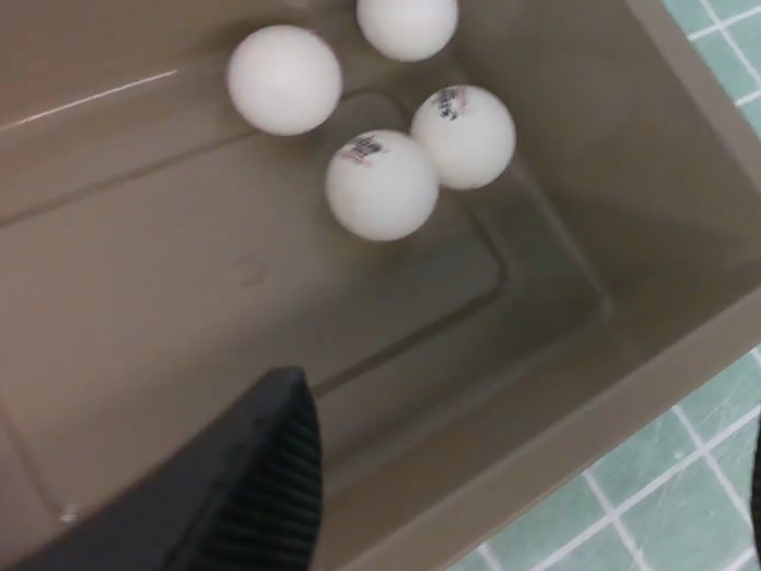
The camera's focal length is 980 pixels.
camera-to-white table tennis ball near x=464, y=126 distance	14 inches.
